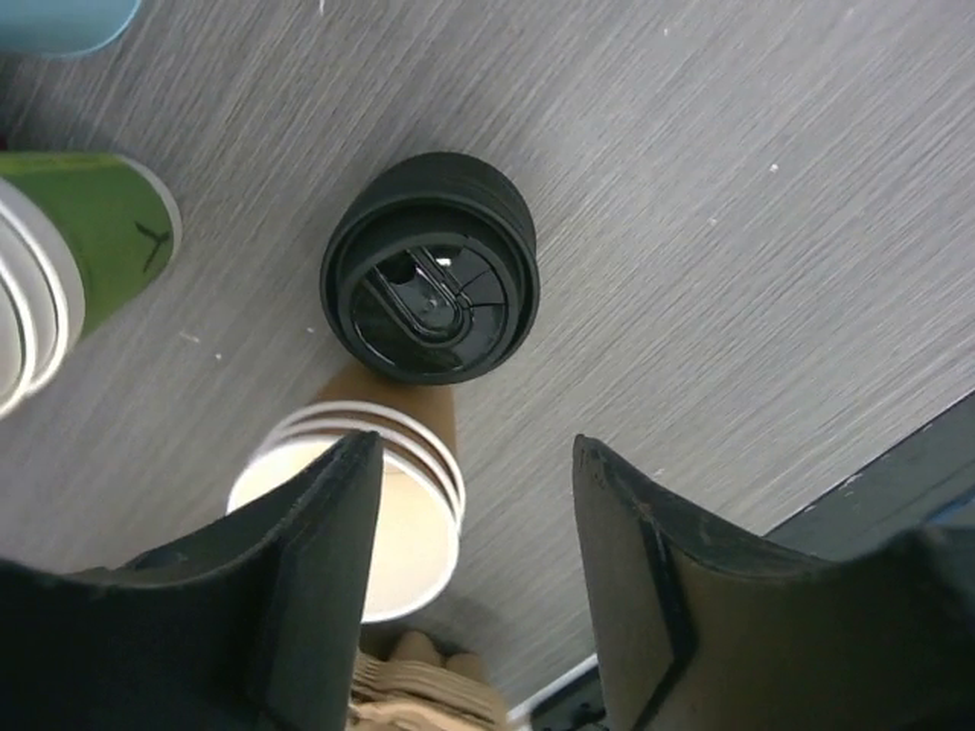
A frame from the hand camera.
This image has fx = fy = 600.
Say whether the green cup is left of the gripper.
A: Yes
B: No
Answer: A: Yes
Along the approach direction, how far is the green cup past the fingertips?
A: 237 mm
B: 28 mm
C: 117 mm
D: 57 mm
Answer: C: 117 mm
